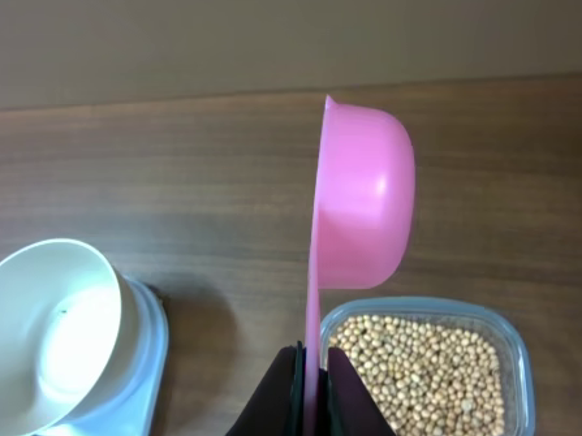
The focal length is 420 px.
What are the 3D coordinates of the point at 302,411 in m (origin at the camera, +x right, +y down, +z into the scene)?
(0.002, 0.034, 0.075)

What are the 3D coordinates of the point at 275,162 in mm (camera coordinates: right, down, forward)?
(-18, -67, 510)

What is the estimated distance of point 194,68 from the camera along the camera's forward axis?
0.540 m

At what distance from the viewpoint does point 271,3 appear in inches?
17.14

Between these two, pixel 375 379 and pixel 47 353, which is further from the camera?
pixel 47 353

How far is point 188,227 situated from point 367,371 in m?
0.273

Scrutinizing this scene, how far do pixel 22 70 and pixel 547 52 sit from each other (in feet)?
2.172

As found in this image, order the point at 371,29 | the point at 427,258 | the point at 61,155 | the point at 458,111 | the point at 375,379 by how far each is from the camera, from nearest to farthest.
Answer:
the point at 375,379, the point at 427,258, the point at 371,29, the point at 458,111, the point at 61,155

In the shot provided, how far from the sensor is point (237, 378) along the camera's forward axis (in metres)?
0.412

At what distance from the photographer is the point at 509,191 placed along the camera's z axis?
42.4 cm

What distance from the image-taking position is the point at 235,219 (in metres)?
0.489

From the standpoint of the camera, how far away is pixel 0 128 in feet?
2.166

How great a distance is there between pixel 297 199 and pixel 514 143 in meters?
0.246

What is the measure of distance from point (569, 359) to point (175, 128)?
51.4 centimetres

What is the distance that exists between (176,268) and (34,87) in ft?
1.201

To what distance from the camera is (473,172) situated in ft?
1.452

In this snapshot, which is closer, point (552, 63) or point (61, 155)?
point (552, 63)

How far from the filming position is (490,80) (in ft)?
1.600

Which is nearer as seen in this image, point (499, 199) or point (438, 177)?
point (499, 199)

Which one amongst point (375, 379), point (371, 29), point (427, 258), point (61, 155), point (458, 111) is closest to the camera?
point (375, 379)

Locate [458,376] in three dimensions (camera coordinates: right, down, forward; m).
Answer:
(0.137, 0.129, 0.336)

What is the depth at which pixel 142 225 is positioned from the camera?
517mm

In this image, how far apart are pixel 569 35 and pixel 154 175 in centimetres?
50.2
